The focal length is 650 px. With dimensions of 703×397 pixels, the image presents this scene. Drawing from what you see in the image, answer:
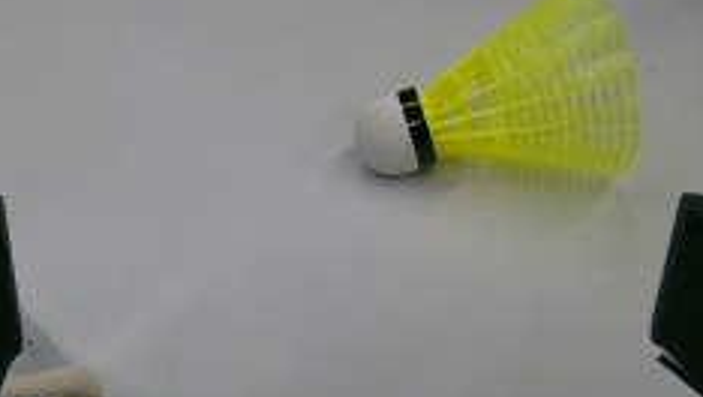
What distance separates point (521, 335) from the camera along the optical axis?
0.586ft

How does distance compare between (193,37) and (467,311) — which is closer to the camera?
(467,311)

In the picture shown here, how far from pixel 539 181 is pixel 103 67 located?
0.607 ft

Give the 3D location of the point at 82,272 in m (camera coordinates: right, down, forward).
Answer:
(-0.081, 0.022, 0.189)

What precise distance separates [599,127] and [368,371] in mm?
98

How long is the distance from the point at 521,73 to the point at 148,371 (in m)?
0.135

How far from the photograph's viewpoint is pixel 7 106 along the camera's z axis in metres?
0.253

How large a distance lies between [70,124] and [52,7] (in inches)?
4.23

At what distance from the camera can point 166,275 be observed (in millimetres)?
190

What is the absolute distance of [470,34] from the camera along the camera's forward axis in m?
0.300

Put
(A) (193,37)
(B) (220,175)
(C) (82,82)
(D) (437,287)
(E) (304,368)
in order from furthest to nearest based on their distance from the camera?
(A) (193,37) → (C) (82,82) → (B) (220,175) → (D) (437,287) → (E) (304,368)

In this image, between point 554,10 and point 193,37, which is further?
point 193,37

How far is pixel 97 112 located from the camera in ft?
0.823

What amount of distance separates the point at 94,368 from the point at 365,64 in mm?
170

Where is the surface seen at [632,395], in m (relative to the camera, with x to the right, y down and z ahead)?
(0.069, 0.049, 0.166)

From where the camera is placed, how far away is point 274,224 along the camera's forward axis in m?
0.207

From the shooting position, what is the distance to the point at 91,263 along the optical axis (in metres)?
0.192

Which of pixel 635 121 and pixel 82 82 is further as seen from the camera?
pixel 82 82

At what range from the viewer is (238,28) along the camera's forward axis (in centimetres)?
30.3

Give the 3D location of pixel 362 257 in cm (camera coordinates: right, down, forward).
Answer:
(0.3, 1.8, 19.8)

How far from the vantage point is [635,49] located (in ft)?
0.956

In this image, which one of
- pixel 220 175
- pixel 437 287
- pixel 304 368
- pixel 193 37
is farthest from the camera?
pixel 193 37

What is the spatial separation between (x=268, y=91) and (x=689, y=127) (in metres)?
0.158
